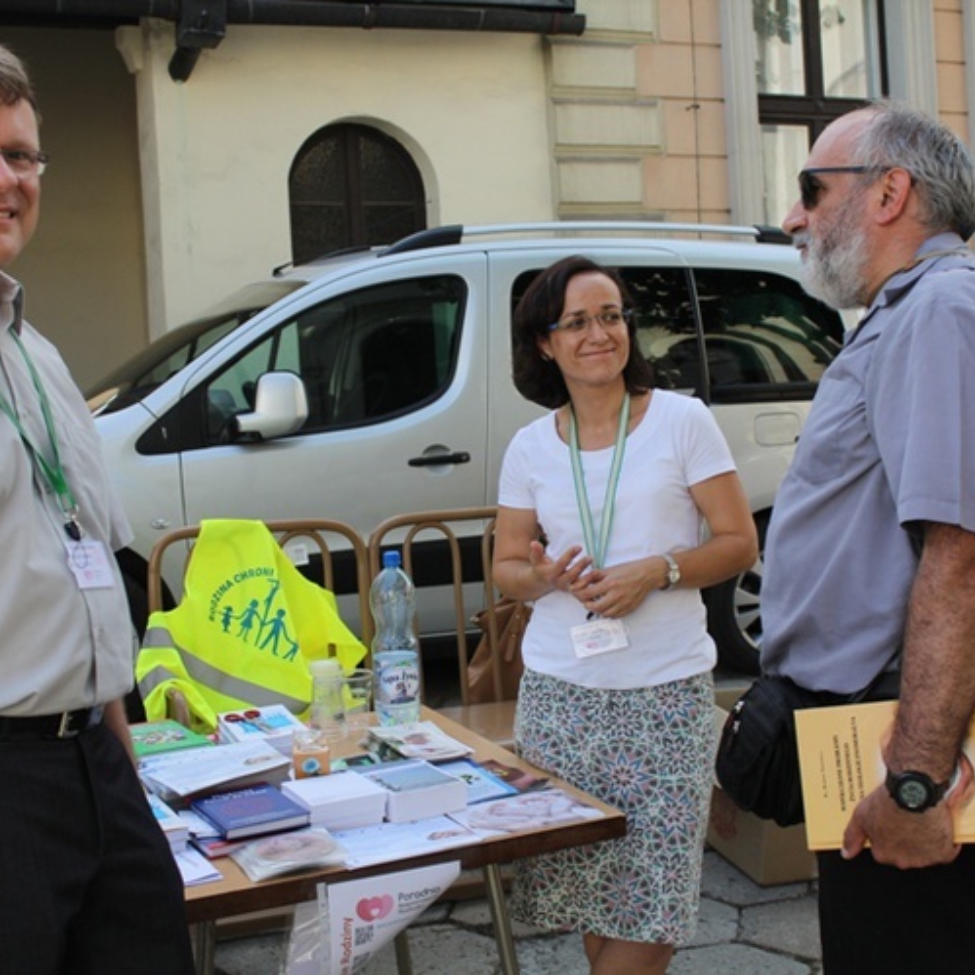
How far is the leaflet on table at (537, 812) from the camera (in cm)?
240.2
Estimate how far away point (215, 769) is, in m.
2.516
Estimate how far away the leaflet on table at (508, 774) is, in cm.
261.9
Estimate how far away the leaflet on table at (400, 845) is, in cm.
225.8
